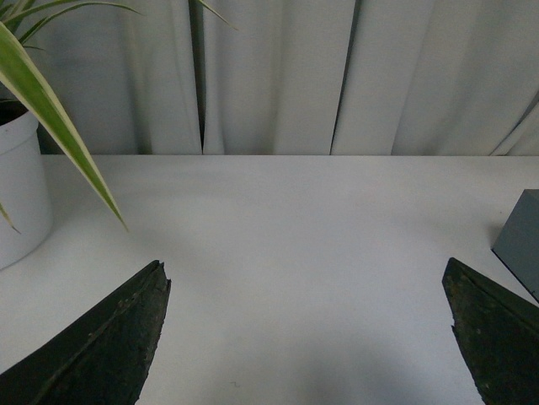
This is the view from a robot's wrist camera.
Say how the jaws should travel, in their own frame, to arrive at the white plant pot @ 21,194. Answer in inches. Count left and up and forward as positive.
+9.3, -3.0, +7.6
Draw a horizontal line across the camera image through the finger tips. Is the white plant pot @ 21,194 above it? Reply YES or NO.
YES.
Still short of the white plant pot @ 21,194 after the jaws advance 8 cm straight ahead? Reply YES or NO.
YES.
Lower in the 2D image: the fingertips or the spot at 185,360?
The spot at 185,360.
